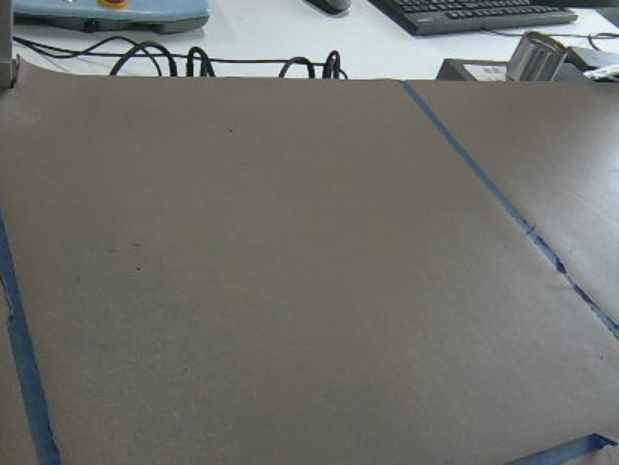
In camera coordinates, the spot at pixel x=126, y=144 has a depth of 20.1 in.
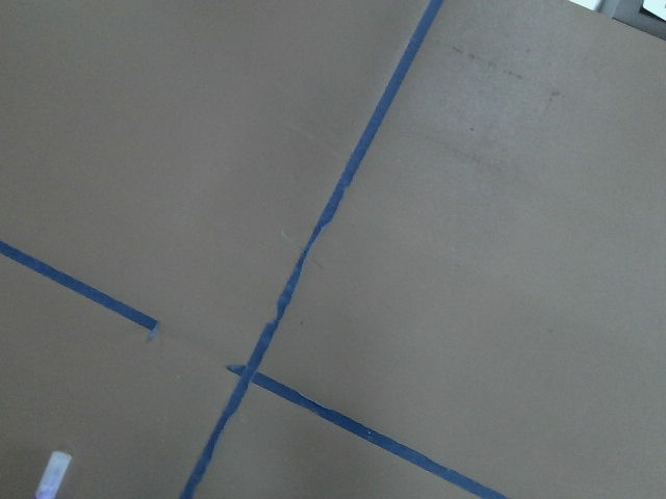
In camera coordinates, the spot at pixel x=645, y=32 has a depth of 16.3 in.
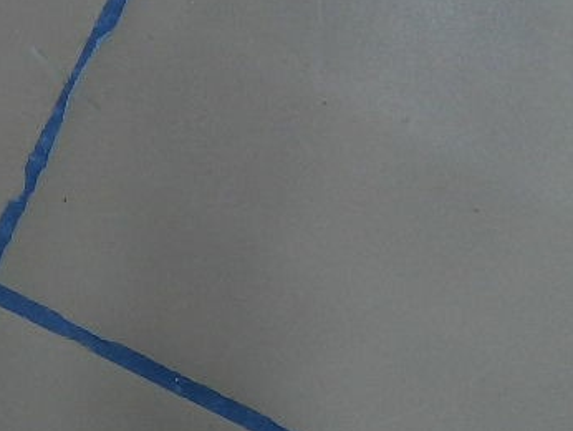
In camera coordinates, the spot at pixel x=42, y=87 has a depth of 14.9 in.
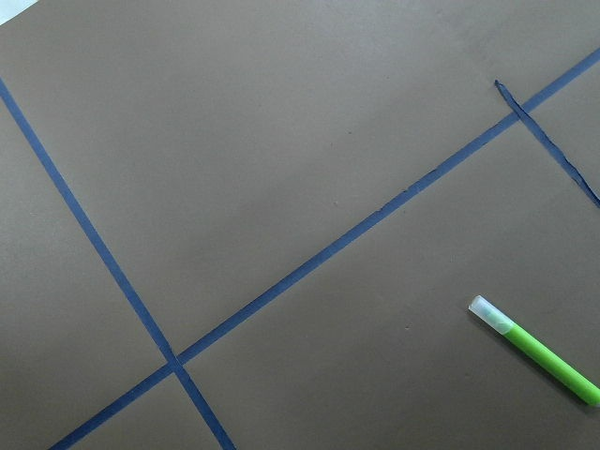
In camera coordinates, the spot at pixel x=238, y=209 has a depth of 16.4 in.
